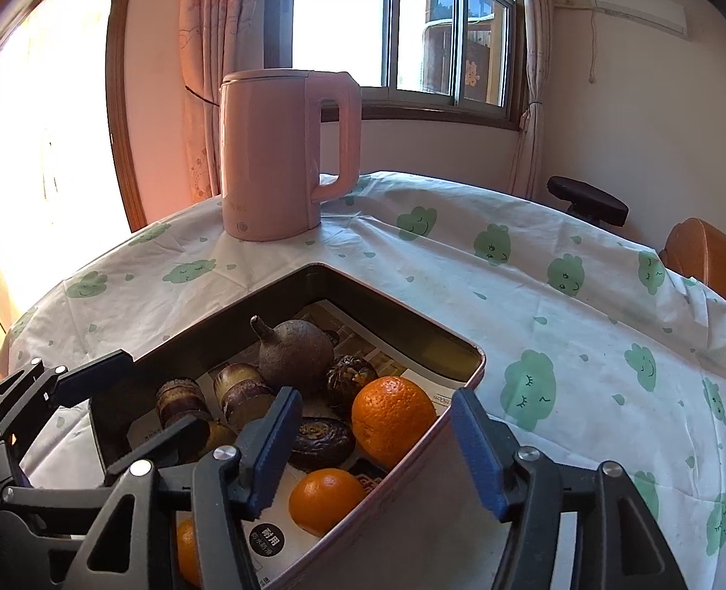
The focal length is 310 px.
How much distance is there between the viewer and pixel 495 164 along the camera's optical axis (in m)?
1.774

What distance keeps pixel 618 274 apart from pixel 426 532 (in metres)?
0.322

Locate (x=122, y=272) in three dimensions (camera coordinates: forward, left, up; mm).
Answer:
(287, 295, 32)

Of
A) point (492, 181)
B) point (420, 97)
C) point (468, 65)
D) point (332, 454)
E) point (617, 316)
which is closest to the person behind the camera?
point (332, 454)

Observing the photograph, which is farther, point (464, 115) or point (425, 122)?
point (464, 115)

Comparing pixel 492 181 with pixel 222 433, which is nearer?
pixel 222 433

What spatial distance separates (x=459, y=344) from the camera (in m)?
0.167

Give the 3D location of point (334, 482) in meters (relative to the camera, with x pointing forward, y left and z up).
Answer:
(0.109, 0.013, -0.078)

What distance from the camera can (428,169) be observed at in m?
1.461

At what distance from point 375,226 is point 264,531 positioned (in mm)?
331

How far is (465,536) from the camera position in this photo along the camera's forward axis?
0.361 ft

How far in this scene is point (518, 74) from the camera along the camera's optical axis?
1.502m

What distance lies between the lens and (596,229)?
0.286m

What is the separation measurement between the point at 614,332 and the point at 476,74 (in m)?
1.961

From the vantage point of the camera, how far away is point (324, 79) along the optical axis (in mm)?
273

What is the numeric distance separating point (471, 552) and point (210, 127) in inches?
39.79

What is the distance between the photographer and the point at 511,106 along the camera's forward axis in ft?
5.434

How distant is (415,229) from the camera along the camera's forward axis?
13.97 inches

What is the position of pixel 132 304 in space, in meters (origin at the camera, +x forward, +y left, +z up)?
(0.258, 0.248, -0.005)

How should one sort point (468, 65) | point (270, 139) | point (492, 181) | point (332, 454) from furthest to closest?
point (492, 181) → point (468, 65) → point (270, 139) → point (332, 454)

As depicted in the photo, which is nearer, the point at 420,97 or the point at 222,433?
the point at 222,433

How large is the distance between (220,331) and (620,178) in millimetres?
2489

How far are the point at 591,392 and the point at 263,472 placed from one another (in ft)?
0.751
